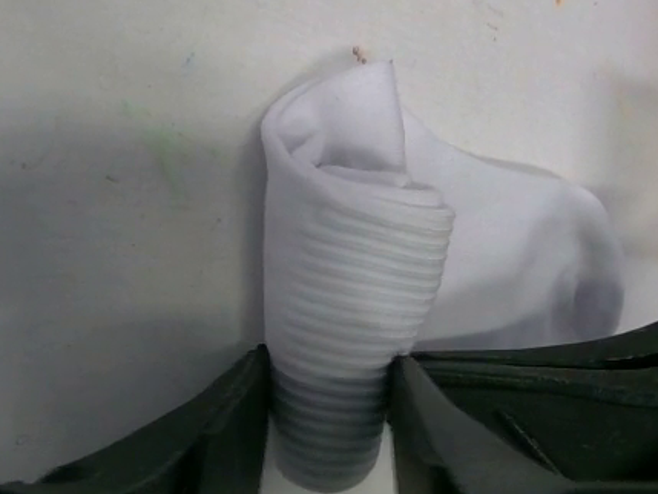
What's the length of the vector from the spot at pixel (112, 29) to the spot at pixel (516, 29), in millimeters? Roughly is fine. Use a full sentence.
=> The real-world distance between the spot at pixel (112, 29) and the spot at pixel (516, 29) is approximately 144 mm.
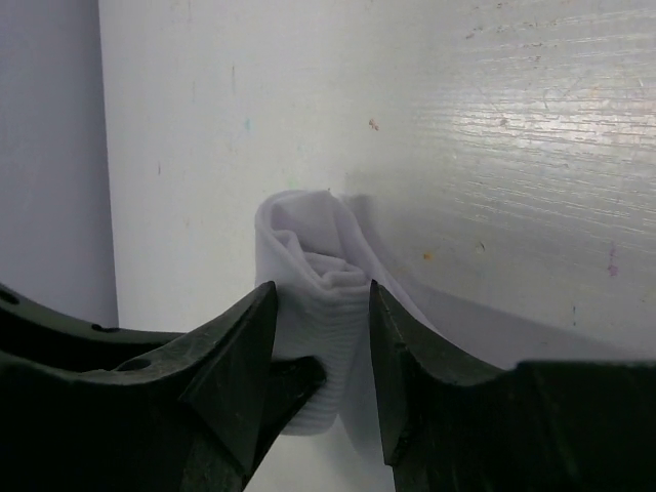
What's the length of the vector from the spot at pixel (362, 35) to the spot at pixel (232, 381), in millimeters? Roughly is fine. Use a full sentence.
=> The real-world distance between the spot at pixel (362, 35) and the spot at pixel (232, 381) is approximately 136 mm.
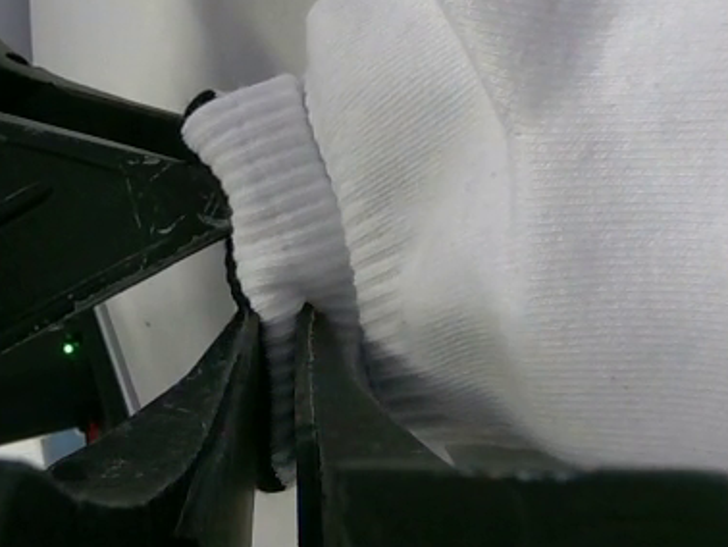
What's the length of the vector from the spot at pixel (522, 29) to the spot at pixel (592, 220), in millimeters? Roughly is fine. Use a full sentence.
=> The real-world distance between the spot at pixel (522, 29) and the spot at pixel (592, 220) is approximately 25 mm.
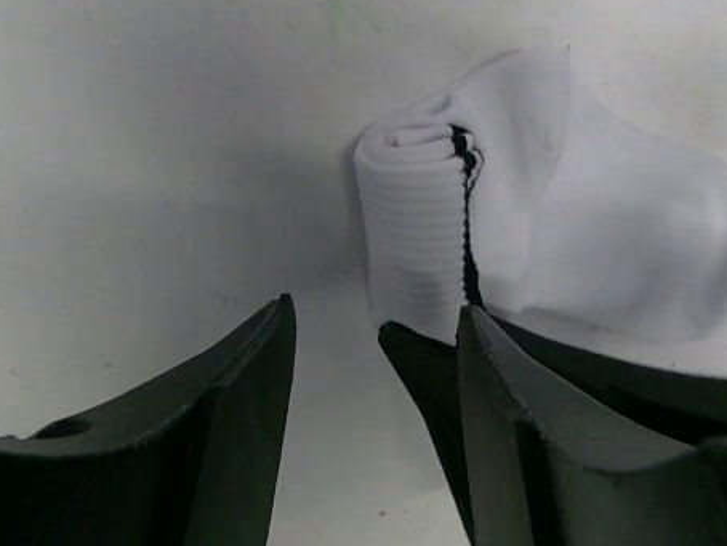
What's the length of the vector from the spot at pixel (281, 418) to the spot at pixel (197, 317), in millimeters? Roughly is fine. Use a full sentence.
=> The real-world distance between the spot at pixel (281, 418) and the spot at pixel (197, 317) is approximately 61 mm.
